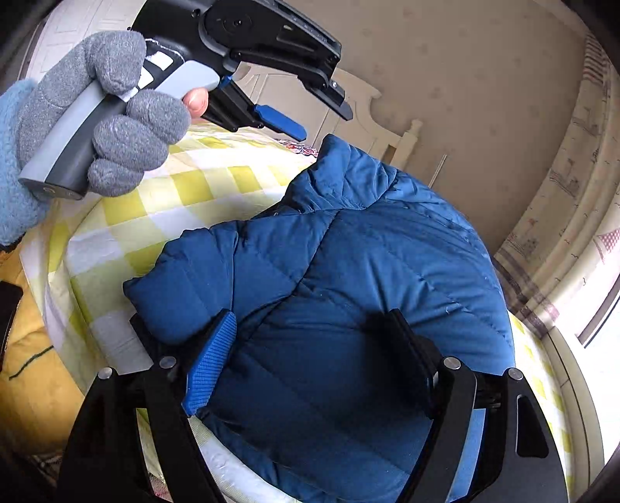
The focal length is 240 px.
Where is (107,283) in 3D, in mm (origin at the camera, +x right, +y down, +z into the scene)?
(-182, 24, 155)

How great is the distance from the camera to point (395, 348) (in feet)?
0.326

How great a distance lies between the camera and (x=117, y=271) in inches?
6.69

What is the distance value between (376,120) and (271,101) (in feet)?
2.346

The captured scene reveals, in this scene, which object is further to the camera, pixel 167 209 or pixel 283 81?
pixel 283 81

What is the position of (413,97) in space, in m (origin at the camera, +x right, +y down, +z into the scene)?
(0.540, -0.850, 0.989)

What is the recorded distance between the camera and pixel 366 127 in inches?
44.56

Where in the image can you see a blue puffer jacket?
[349, 271]

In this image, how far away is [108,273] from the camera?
6.42 inches

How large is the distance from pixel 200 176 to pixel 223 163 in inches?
2.76

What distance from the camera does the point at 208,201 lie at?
33.5 centimetres

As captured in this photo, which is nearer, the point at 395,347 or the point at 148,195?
the point at 395,347

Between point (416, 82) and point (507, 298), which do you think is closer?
point (507, 298)

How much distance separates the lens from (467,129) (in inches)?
35.79

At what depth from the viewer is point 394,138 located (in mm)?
1079

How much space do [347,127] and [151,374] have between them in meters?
1.374

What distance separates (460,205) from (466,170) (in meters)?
0.189

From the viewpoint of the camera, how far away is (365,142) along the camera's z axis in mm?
1163
